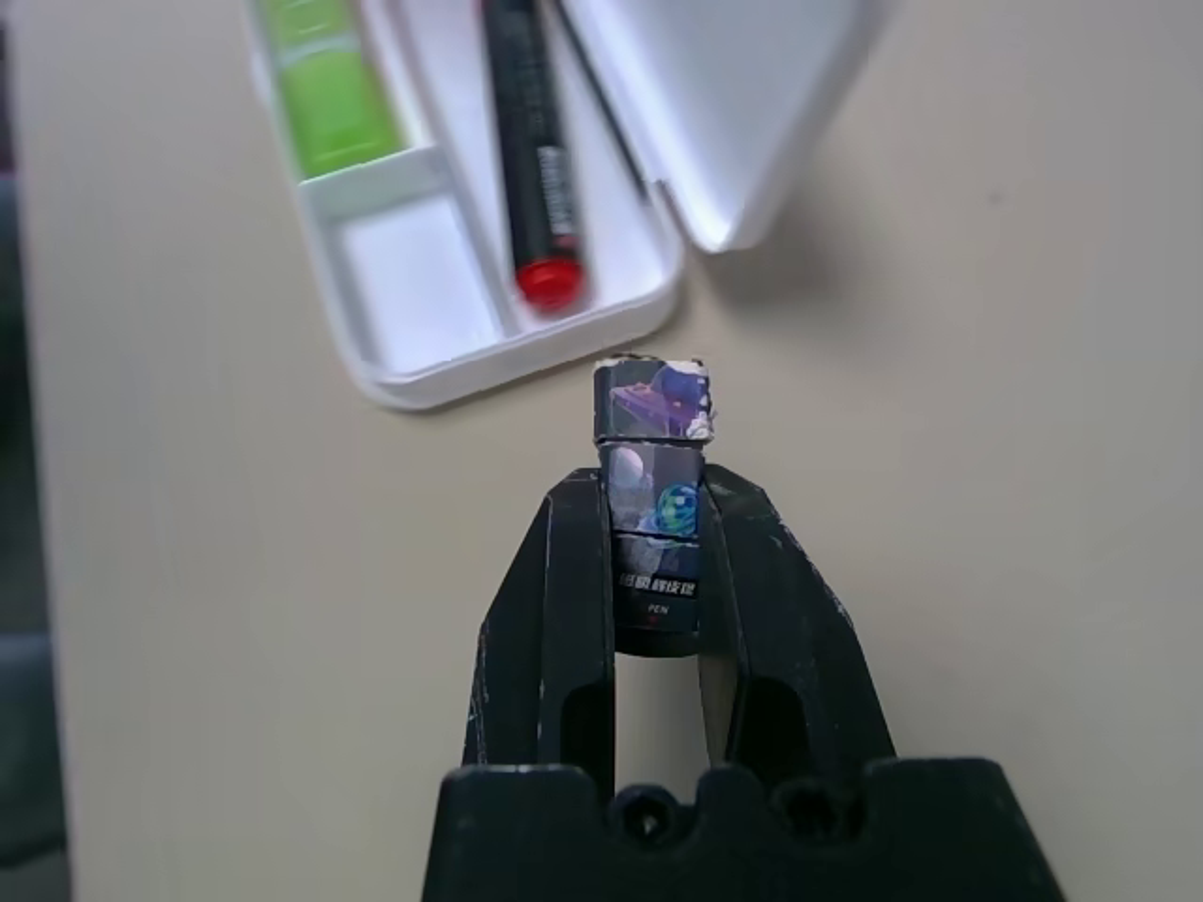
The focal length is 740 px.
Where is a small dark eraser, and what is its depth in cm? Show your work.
Location: (653, 399)
Endpoints: (594, 399), (710, 401)
Apparent span = √((710 - 594)² + (401 - 399)²) = 116 px
Actual span ≈ 1.8 cm
Distance = focal length × actual span / apparent span = 740 × 1.8 / 116 = 11.5 cm
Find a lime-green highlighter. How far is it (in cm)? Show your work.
Location: (335, 108)
Endpoints: (279, 91), (371, 66)
Apparent span = √((371 - 279)² + (91 - 66)²) = 95 px
Actual span ≈ 2.6 cm
Distance = focal length × actual span / apparent span = 740 × 2.6 / 95 = 20.3 cm
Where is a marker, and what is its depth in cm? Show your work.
Location: (546, 239)
Endpoints: (503, 157), (566, 149)
Apparent span = √((566 - 503)² + (157 - 149)²) = 64 px
Actual span ≈ 1.7 cm
Distance = focal length × actual span / apparent span = 740 × 1.7 / 64 = 19.7 cm
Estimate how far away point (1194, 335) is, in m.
0.19
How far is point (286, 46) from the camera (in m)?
0.20
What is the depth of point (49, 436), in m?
0.18
